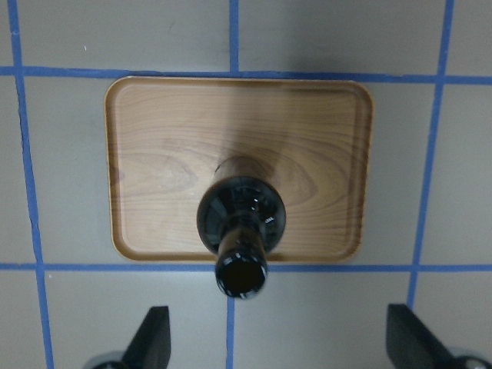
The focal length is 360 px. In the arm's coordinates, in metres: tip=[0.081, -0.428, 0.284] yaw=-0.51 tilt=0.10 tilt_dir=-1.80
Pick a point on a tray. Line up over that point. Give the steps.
Tray: pixel (173, 128)
Spot straight below the gripper: (267, 271)
Error right in the picture ≈ -0.092 m
Error up in the picture ≈ 0.071 m
Picture right, in the arm's axes = (cos(yaw), sin(yaw)) = (cos(-0.51), sin(-0.51)) = (0.873, -0.488)
Picture up, in the arm's axes = (-sin(yaw), cos(yaw)) = (0.488, 0.873)
Move = error right · picture right + error up · picture up = -0.092 · (0.873, -0.488) + 0.071 · (0.488, 0.873) = (-0.046, 0.107) m
Target = tip + move = (0.081, -0.428) + (-0.046, 0.107) = (0.035, -0.321) m
Distance to move = √((-0.046)² + 0.107²) = 0.116 m
Lined up already (within 0.02 m)? 0.116 ≥ 0.02, so no
